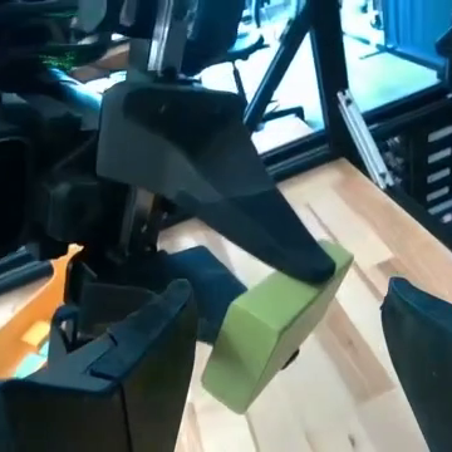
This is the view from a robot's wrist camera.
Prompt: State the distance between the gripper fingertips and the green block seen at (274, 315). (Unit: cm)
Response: The green block seen at (274, 315) is 1.3 centimeters away.

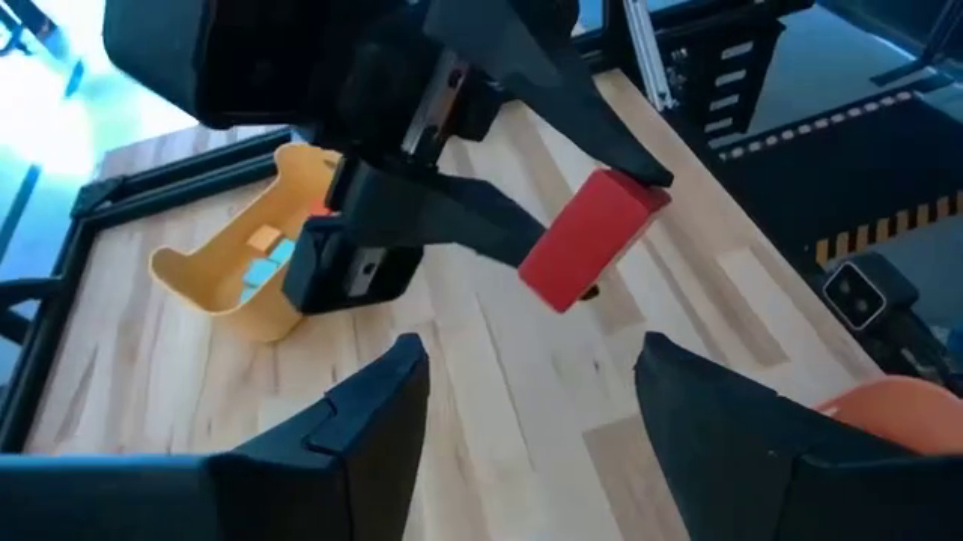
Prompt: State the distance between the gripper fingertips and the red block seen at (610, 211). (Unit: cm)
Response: The red block seen at (610, 211) is 3.7 centimeters away.

